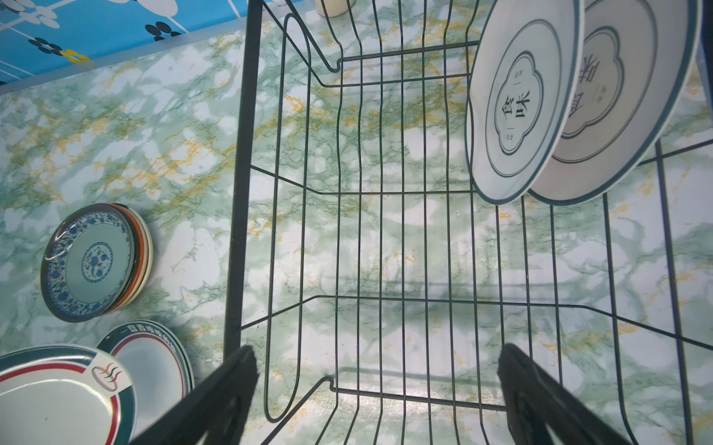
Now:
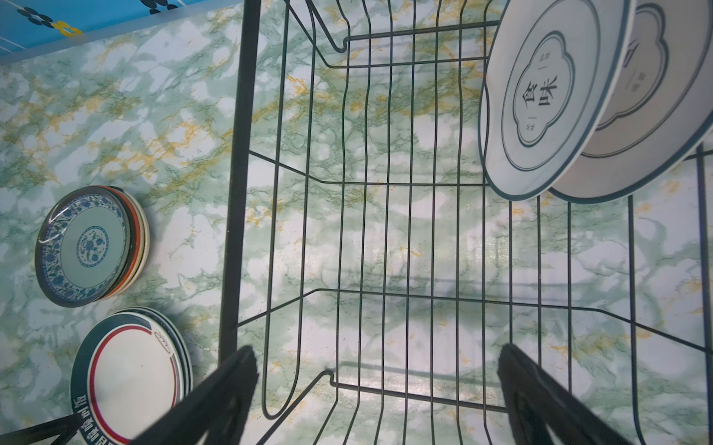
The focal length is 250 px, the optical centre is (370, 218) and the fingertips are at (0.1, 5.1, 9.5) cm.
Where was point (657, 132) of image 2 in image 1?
[619, 138]
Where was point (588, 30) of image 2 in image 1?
[552, 50]
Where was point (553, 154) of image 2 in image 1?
[530, 160]
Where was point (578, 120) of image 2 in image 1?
[548, 128]
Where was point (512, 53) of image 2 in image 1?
[492, 70]
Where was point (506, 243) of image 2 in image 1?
[495, 246]
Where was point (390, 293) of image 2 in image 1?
[387, 298]
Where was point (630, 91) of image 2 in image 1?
[595, 103]
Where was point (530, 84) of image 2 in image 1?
[508, 98]
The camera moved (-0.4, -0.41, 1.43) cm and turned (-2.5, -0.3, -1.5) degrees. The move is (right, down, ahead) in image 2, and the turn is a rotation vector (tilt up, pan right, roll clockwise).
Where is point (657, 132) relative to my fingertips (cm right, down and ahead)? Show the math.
In image 1: (619, 138)
Lens distortion: small
With the camera's turn undone = (619, 138) rotated by (2.5, 0.3, 1.5) degrees = (627, 132)
Shift in x = 627 − 657 = -30 px
Pixels from centre = 627 − 370 = 257 px
Depth = (focal length × move right − pixels from centre × move ahead) / shift = (250 × (-0.4) − 257 × 1.43) / (-30) = (-100 − 367.51) / (-30) = -467.51 / (-30) = 15.6 cm
Right of the camera ≈ 18.0 cm
Down from the camera ≈ -5.0 cm
Offset = (right, down, depth) − fingertips = (18.0, -5.0, 15.6) − (0.1, 5.1, 9.5) = (17.9, -10.1, 6.1) cm
Is that point where the fingertips would close? no
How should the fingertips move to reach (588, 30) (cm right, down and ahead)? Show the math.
In image 1: (552, 50)
Lens distortion: small
With the camera's turn undone = (552, 50) rotated by (2.5, 0.3, 1.5) degrees = (564, 38)
Shift in x = 564 − 588 = -24 px
Pixels from centre = 564 − 370 = 194 px
Depth = (focal length × move right − pixels from centre × move ahead) / shift = (250 × (-0.4) − 194 × 1.43) / (-24) = (-100 − 277.42) / (-24) = -377.42 / (-24) = 15.7 cm
Right of the camera ≈ 13.7 cm
Down from the camera ≈ -11.1 cm
Offset = (right, down, depth) − fingertips = (13.7, -11.1, 15.7) − (0.1, 5.1, 9.5) = (13.6, -16.2, 6.2) cm
Is that point where the fingertips would close? no
